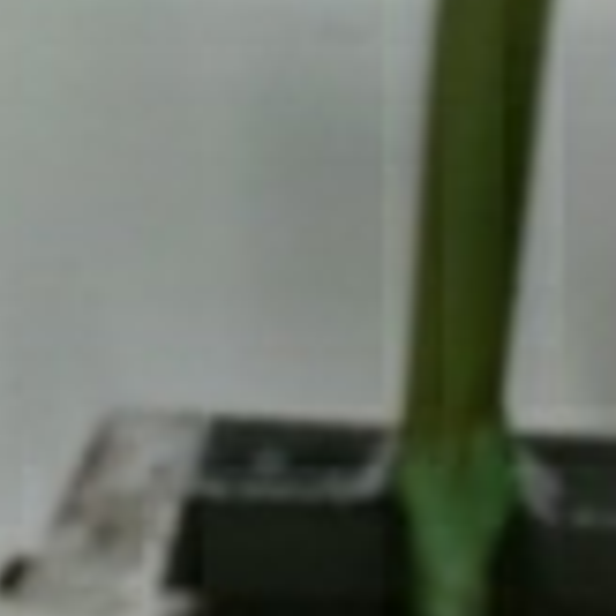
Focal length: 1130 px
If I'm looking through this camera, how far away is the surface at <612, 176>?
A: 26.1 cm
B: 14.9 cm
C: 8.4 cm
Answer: A
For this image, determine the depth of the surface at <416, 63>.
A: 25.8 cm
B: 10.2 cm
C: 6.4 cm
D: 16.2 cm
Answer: A
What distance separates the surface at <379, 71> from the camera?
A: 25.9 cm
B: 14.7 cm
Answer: A
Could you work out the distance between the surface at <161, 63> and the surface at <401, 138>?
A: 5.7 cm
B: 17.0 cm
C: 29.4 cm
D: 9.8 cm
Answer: A
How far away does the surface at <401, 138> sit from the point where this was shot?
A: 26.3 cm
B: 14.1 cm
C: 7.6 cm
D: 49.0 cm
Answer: A
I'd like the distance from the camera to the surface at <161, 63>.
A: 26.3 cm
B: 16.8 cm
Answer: A
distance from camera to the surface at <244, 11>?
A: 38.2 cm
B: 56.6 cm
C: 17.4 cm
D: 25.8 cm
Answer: D
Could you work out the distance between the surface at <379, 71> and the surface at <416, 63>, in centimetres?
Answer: 0.9 cm
